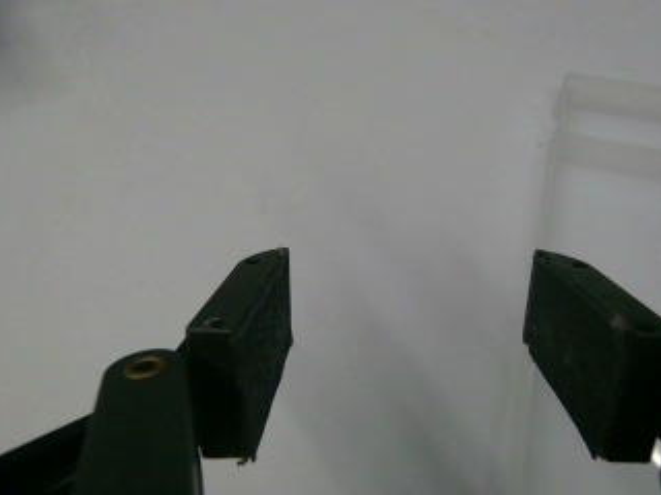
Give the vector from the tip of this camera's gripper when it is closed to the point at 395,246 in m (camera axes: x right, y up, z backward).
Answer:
(0.012, 0.007, -0.092)

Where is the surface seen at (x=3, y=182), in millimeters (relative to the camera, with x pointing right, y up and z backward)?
(-173, 35, -250)

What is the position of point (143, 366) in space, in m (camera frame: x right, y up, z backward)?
(-0.028, -0.018, -0.071)

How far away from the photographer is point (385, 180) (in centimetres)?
22.2

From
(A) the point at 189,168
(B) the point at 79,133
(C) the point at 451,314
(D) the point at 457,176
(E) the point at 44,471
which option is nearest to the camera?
(E) the point at 44,471

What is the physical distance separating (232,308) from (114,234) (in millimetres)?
174

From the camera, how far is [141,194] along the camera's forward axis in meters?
0.235

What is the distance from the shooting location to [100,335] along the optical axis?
0.654 feet

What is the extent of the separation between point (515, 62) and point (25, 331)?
28.4cm

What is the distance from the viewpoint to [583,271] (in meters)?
0.085

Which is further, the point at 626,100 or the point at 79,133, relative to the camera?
the point at 79,133

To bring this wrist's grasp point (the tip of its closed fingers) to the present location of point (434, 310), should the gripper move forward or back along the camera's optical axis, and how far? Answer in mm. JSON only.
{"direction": "forward", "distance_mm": 75}

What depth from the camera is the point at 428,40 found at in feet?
0.889

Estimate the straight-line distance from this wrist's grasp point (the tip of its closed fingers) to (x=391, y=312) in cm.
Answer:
8.0

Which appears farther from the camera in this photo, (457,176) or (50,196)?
(50,196)

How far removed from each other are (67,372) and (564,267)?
0.636 ft

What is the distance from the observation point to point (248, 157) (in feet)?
0.785

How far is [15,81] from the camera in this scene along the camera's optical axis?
0.292 m

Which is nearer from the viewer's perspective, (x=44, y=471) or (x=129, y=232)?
(x=44, y=471)

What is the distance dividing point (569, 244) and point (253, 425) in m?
0.171

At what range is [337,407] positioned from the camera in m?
0.172

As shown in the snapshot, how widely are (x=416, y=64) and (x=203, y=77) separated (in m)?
0.128

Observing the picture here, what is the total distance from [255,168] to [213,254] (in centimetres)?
5.2

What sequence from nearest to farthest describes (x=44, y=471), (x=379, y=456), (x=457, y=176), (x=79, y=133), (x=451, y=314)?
1. (x=44, y=471)
2. (x=379, y=456)
3. (x=451, y=314)
4. (x=457, y=176)
5. (x=79, y=133)

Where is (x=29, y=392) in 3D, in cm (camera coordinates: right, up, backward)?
(-12.1, -5.9, -19.0)

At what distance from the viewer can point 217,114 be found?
0.258m

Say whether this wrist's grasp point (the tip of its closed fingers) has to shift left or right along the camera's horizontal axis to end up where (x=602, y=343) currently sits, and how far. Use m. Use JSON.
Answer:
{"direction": "right", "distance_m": 0.027}
